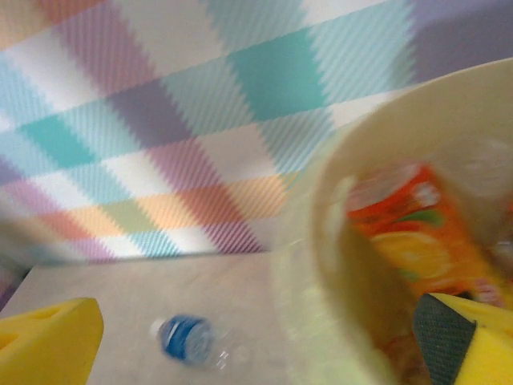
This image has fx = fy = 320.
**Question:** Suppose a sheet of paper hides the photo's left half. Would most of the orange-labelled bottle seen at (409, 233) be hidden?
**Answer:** No.

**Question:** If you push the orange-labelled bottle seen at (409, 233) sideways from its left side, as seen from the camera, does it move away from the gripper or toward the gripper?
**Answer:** Away from the gripper.

